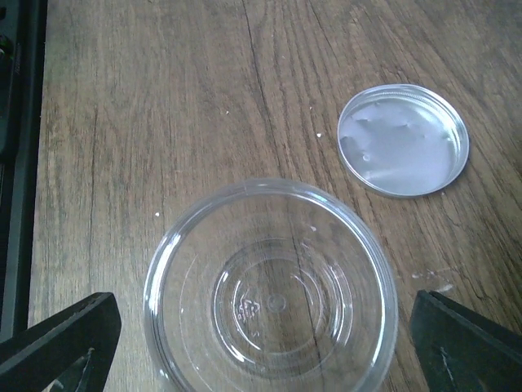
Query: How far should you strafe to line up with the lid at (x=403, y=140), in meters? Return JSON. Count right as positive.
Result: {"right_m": 0.098}
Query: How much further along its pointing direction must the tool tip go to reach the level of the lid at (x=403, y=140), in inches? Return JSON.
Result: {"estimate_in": 5.9}
